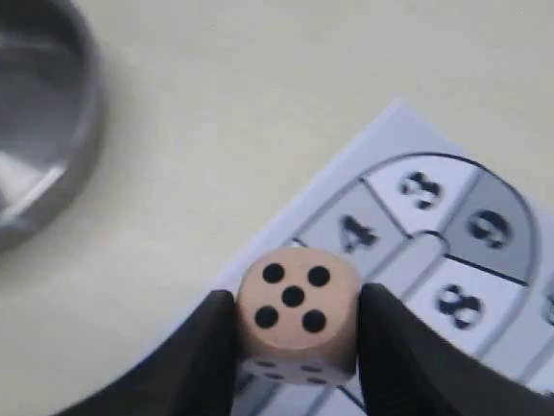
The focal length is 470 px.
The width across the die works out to 2.7 cm.
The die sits 10.9 cm from the camera.
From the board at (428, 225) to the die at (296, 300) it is 16.8 cm.
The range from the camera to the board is 25.8 cm.
